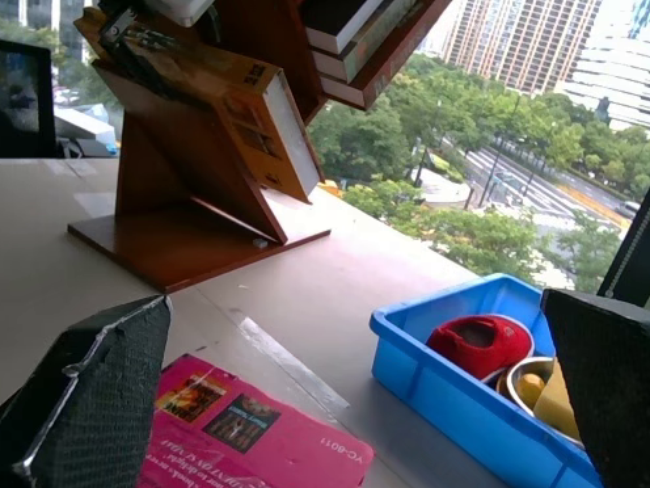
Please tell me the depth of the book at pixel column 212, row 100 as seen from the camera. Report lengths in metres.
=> approximately 0.411 meters
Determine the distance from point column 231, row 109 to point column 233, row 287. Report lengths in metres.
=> approximately 0.197 meters
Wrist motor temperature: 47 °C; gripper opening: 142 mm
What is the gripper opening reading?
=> 142 mm
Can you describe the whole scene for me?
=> A pale tabletop beside a large window holds a tilted brown stand with books, a bright pink printed item and a blue bin with a few things in it. Outside the window are green trees, a road and tall buildings. Two dark gripper fingers show at the lower edges of the view.
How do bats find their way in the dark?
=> Many bats make high-pitched sounds and listen for the echoes.
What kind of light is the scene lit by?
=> Daylight from outside
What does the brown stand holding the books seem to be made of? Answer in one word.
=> Wood
